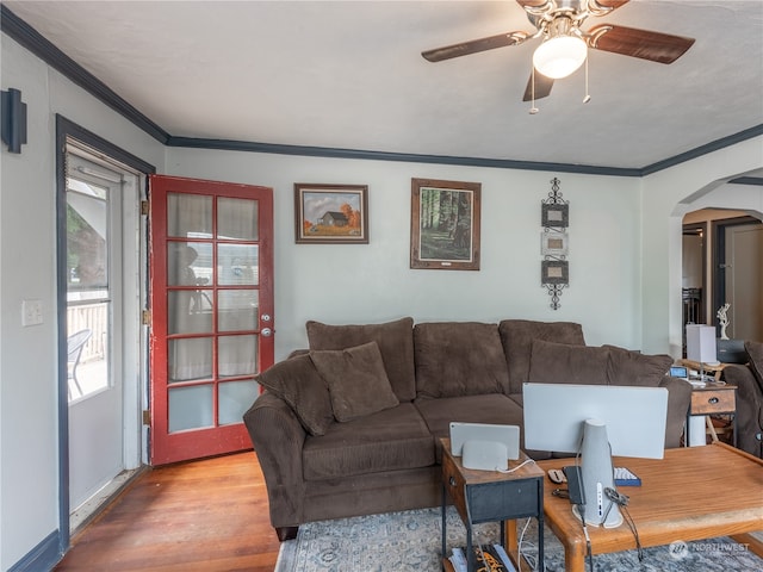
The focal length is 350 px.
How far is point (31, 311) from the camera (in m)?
1.587
